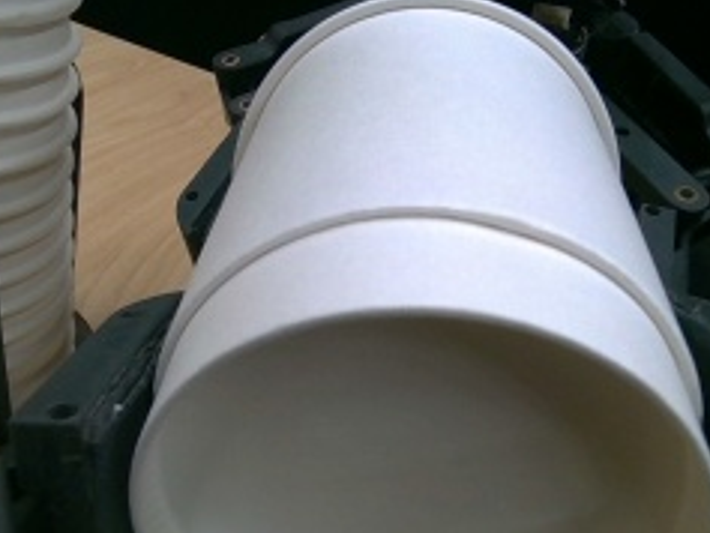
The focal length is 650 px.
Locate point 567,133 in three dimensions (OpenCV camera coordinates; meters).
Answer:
(0.028, -0.018, 0.088)

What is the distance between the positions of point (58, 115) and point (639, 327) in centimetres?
17.4

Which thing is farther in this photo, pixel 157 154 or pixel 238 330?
pixel 157 154

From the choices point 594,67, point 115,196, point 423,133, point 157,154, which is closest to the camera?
point 423,133

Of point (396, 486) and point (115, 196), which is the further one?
point (115, 196)

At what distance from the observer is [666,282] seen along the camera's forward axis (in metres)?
0.13

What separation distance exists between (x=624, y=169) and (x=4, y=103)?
154 mm

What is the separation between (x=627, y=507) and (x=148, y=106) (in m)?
0.49

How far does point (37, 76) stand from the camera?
0.17 meters

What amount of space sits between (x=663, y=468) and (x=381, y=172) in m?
0.04

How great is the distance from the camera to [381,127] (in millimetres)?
79

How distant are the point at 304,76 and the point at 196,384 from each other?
5.6 centimetres

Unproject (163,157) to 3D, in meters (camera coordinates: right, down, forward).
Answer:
(-0.129, -0.074, 0.442)

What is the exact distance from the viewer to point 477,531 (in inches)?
2.90

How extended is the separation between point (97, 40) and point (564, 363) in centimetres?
62.1

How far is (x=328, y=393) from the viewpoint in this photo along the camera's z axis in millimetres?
67

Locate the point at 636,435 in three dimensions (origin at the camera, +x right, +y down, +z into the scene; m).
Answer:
(0.029, 0.017, 0.066)

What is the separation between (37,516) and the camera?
67mm

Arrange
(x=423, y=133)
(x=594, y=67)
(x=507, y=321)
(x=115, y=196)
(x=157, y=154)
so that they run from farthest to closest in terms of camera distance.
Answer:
(x=157, y=154)
(x=115, y=196)
(x=594, y=67)
(x=423, y=133)
(x=507, y=321)

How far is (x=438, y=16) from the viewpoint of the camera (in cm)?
10.3

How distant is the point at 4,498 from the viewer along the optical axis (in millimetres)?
59

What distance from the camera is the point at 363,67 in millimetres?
93

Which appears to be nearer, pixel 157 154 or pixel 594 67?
pixel 594 67
